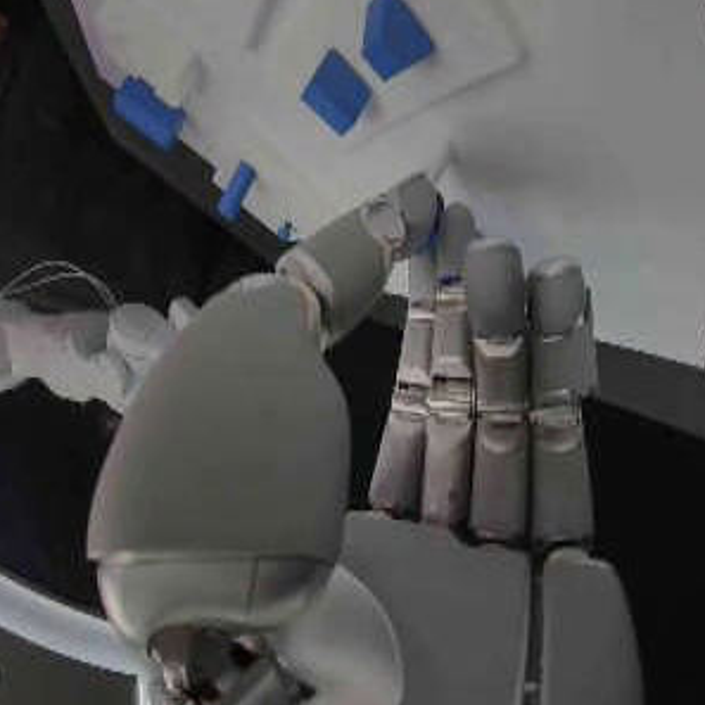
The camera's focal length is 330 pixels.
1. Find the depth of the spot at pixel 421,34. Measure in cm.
Maybe 7.2 cm.
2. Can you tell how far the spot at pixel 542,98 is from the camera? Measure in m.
Estimated at 0.076 m.
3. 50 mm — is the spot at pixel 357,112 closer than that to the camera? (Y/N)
N
